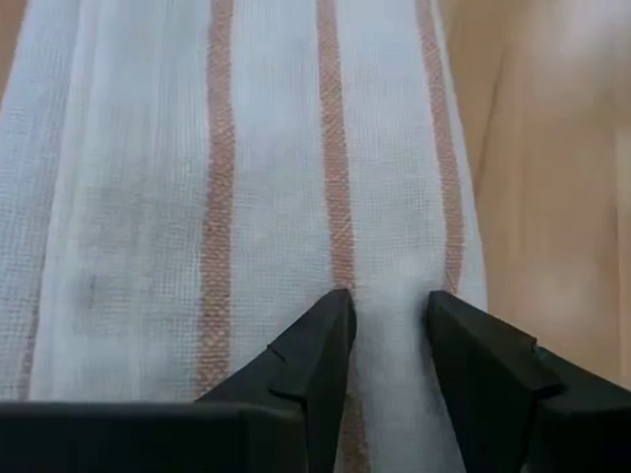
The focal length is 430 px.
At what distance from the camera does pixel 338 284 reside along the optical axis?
0.10 metres

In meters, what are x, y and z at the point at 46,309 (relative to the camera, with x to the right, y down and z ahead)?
(-0.052, 0.014, 0.085)

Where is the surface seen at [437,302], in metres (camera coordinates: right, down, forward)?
(0.027, 0.015, 0.094)

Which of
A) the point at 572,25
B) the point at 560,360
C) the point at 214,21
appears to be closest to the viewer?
the point at 560,360

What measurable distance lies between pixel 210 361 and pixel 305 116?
0.223 ft

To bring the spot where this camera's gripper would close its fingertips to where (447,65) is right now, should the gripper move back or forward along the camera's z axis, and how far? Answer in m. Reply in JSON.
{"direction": "forward", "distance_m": 0.035}

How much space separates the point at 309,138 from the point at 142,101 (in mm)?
42

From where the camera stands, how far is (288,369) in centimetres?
6.6

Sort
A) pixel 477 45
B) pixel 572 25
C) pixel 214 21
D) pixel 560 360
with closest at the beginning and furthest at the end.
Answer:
pixel 560 360, pixel 214 21, pixel 477 45, pixel 572 25

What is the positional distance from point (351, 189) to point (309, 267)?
2.5 cm

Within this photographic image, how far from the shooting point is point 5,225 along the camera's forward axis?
0.09m

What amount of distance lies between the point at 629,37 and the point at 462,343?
0.20 m

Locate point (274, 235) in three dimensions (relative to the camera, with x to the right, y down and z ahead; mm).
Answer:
(-10, 0, 105)

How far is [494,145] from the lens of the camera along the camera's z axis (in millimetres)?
140

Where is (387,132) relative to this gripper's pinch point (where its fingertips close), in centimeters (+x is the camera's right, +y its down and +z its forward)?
(0.4, -5.1, 1.6)

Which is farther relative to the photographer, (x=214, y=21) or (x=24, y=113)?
(x=214, y=21)

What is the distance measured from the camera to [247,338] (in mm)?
95

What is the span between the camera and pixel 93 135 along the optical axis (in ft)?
0.32

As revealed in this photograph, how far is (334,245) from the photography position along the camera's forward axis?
0.355 ft

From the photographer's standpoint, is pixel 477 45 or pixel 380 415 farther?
pixel 477 45

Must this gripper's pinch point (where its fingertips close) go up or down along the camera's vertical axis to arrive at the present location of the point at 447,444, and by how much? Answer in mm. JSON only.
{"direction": "down", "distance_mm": 31}

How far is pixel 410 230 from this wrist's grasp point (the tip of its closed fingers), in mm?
24

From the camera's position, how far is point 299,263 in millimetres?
104

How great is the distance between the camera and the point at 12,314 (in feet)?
0.27

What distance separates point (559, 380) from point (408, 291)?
52mm

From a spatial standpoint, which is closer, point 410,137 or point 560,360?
point 560,360

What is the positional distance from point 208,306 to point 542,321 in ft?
0.32
